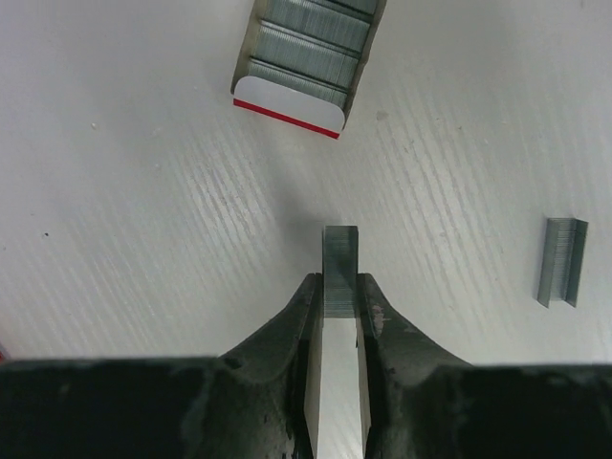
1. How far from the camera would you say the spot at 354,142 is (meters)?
I'd estimate 0.153 m.
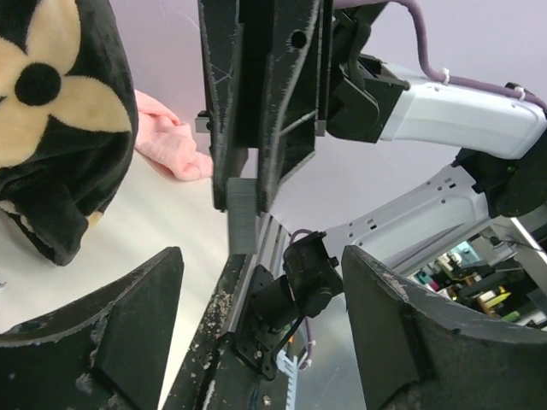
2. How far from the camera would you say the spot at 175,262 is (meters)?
I'd estimate 0.135 m.
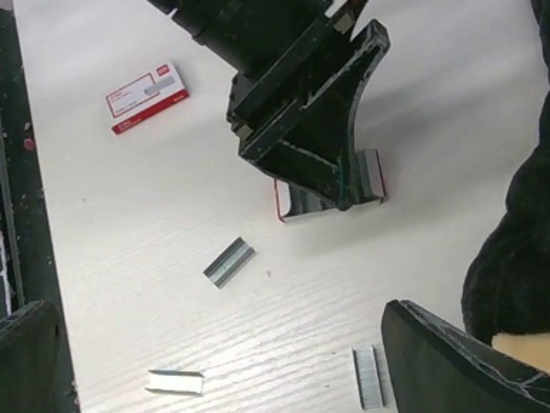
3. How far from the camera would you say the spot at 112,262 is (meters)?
I'd estimate 0.445 m.
